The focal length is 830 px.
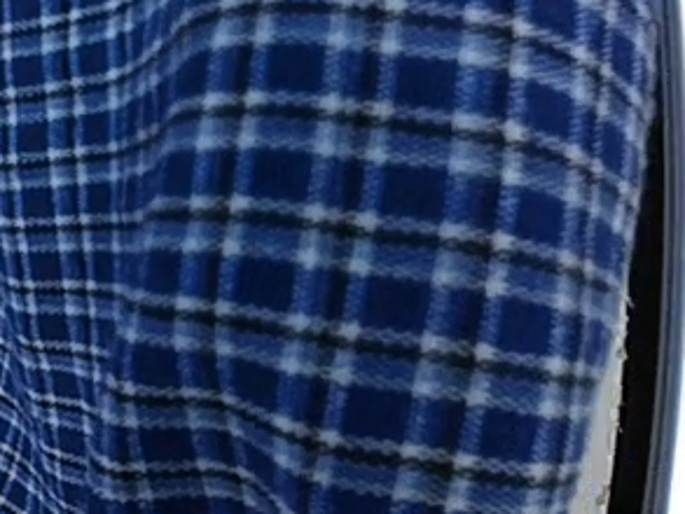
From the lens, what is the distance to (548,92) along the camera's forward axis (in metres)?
0.058

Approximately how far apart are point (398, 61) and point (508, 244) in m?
0.015

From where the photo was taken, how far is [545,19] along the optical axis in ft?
0.189

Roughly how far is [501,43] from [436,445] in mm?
29

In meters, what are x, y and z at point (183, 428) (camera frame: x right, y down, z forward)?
(-0.013, 0.014, 0.067)

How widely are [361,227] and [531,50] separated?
0.70 inches

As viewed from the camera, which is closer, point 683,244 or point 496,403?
point 496,403

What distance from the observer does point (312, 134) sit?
2.39 inches

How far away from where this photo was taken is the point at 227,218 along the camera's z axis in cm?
6.3

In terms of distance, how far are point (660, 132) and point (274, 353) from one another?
8.7cm

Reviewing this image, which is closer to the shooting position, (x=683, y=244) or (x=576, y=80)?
(x=576, y=80)

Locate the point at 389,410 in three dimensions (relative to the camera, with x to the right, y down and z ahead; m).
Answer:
(0.004, 0.011, 0.060)

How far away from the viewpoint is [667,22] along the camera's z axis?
0.125 meters

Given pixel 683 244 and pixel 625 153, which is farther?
pixel 683 244

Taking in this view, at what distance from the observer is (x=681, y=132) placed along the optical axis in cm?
12.2

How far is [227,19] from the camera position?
6.1 centimetres

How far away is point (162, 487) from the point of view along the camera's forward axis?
0.070 metres

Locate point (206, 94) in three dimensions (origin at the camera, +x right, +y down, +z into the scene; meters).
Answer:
(-0.010, -0.013, 0.063)

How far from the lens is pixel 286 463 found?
0.062 meters
